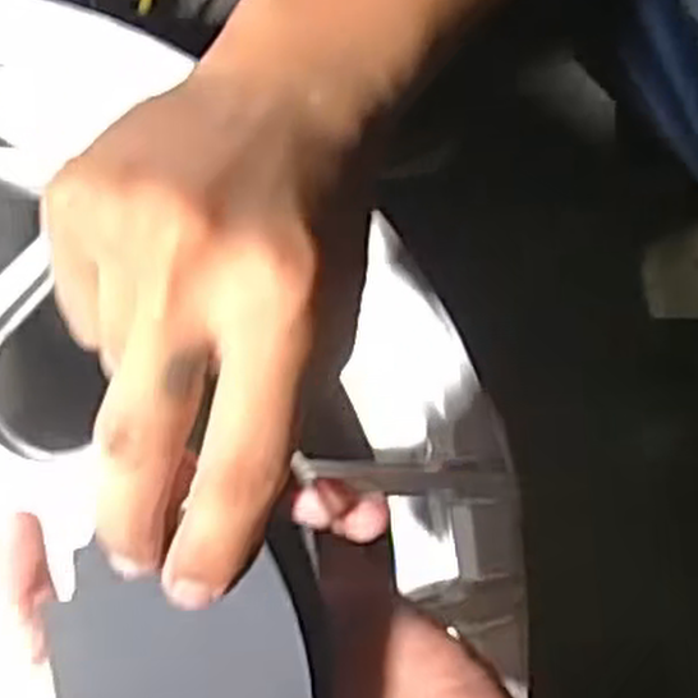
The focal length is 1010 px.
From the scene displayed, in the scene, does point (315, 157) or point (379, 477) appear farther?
point (379, 477)

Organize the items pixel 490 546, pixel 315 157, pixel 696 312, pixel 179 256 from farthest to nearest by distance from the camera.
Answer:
pixel 696 312 → pixel 490 546 → pixel 315 157 → pixel 179 256

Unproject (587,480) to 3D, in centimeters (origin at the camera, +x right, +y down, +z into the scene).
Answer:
(20.0, 10.9, 85.1)

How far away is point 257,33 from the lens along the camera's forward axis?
28.2 cm

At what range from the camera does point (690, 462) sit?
84.4cm

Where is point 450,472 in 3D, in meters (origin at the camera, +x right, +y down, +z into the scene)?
(0.041, 0.050, 0.414)

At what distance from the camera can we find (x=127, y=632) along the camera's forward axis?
0.889 feet

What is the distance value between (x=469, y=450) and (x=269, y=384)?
197 millimetres

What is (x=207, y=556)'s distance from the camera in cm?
25.2

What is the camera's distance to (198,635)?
0.876ft

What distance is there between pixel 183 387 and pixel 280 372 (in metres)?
0.024

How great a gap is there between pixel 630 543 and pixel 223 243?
26.80 inches

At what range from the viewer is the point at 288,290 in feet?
0.754

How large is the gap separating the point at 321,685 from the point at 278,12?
182mm

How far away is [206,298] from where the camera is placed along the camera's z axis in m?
0.232

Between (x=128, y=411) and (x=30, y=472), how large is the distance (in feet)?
0.707

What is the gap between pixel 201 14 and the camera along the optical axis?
917 millimetres

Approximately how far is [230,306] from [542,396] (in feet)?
2.239

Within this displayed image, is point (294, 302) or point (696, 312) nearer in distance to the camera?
point (294, 302)

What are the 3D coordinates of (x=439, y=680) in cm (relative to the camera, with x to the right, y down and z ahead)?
(2.5, 9.0, 28.0)

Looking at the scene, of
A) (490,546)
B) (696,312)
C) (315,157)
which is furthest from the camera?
(696,312)

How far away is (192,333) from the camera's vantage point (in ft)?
0.771

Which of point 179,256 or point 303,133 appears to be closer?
point 179,256
